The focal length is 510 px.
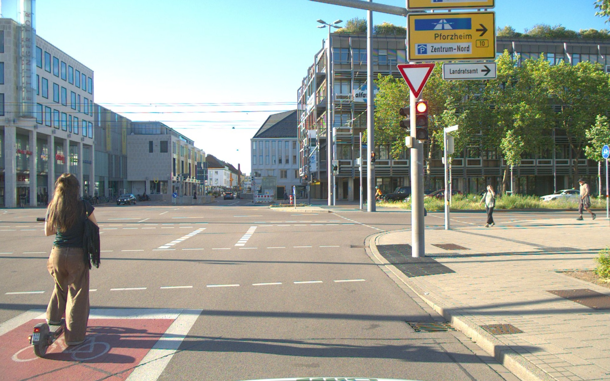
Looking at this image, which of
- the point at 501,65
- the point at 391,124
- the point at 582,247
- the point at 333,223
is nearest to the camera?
the point at 501,65

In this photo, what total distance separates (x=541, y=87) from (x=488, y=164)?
44.5ft

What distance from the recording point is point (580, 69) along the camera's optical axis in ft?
190

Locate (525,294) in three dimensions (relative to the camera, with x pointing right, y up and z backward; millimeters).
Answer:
(2953, -1404, -7045)

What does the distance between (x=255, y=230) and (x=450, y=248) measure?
304 inches

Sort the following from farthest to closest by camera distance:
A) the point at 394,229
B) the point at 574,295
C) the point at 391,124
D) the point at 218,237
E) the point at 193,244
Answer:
1. the point at 391,124
2. the point at 394,229
3. the point at 218,237
4. the point at 193,244
5. the point at 574,295

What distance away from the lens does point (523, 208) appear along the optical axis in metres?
30.0

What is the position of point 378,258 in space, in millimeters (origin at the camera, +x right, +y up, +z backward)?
(1501, -1491, -11300)

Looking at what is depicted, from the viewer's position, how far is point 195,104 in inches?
1322

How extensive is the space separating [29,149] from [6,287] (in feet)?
236

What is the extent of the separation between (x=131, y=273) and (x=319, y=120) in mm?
65651

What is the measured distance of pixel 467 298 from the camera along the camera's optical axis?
697 cm

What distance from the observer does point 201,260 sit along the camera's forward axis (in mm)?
10587

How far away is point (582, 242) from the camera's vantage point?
13.2 meters

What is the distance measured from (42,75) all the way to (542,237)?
69.5 m

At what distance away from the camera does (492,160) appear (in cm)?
6941

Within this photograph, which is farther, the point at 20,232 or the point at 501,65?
the point at 20,232

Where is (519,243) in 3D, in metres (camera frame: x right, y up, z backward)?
(5.42, -1.38, -13.27)

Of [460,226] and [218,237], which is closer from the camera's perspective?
[218,237]

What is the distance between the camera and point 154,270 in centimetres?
930

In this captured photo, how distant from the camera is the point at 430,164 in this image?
6840cm

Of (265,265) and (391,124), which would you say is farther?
(391,124)

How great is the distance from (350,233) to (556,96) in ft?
185
